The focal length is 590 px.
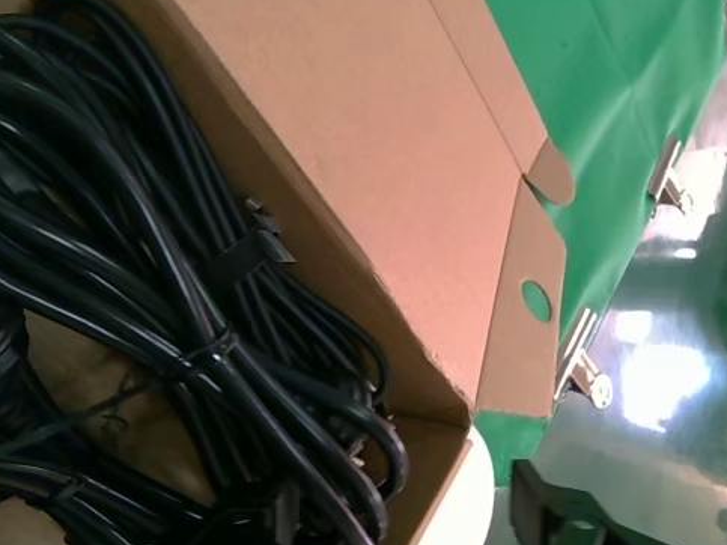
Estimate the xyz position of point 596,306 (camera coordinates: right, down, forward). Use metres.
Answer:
(0.175, 0.025, 0.439)

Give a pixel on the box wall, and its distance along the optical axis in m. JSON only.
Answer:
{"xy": [432, 491], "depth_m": 0.236}

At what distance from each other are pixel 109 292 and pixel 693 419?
3.168 m

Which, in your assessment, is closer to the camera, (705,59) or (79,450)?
(79,450)

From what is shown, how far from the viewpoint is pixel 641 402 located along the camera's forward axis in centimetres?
245.8

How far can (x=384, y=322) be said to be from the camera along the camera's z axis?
0.227 m

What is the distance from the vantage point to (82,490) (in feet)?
0.578

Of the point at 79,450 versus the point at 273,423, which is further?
the point at 79,450

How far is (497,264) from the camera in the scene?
0.304 metres

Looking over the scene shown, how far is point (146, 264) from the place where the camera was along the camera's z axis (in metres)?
0.164

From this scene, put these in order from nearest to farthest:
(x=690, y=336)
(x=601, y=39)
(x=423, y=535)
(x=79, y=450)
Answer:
(x=79, y=450) → (x=423, y=535) → (x=601, y=39) → (x=690, y=336)

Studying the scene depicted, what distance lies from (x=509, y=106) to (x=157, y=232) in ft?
0.872

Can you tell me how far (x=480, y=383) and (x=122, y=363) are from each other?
14.6cm

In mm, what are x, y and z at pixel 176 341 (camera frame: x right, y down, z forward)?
(-51, 19, 162)

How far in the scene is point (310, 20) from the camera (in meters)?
0.216

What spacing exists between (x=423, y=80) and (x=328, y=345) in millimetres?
142

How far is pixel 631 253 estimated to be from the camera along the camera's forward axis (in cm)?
47.3

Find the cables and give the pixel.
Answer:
[118, 265]

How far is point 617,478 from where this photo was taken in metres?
2.338
